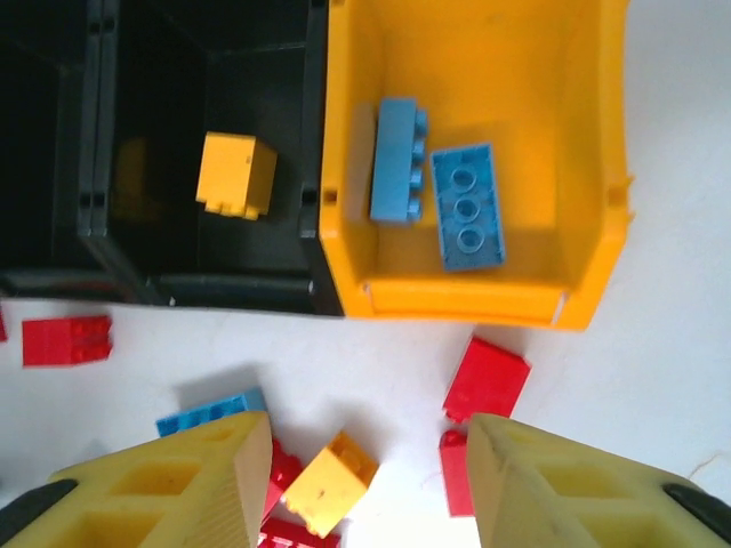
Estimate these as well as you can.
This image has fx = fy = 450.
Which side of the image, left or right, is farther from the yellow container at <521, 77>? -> Left.
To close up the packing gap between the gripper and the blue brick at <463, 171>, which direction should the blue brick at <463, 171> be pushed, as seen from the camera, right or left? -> Left.
